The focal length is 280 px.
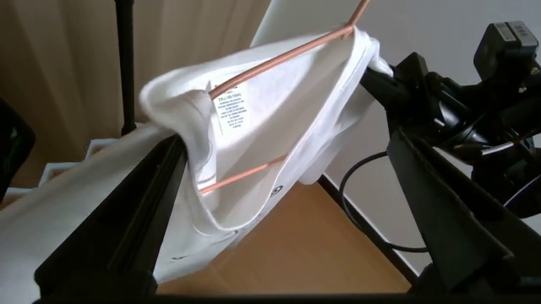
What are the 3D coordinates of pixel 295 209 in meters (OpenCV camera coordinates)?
(0.160, 0.326, 1.615)

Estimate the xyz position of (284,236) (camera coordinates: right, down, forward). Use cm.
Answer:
(8.9, 45.2, 150.4)

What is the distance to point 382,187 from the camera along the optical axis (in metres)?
1.464

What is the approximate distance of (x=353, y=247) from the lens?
5.320ft

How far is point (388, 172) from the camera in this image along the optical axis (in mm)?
1383

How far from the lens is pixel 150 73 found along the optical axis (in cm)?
117.0

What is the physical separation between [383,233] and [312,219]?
0.430 meters

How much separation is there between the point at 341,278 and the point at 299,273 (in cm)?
24.9

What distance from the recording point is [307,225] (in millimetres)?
1587

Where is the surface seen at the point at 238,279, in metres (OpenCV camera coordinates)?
(-0.140, 0.598, 1.303)

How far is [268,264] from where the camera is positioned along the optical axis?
139.1cm

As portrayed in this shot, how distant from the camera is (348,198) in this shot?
5.418 ft

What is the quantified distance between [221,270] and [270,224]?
360mm

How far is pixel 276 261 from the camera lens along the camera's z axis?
55.73 inches

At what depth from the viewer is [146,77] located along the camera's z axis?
1170 mm
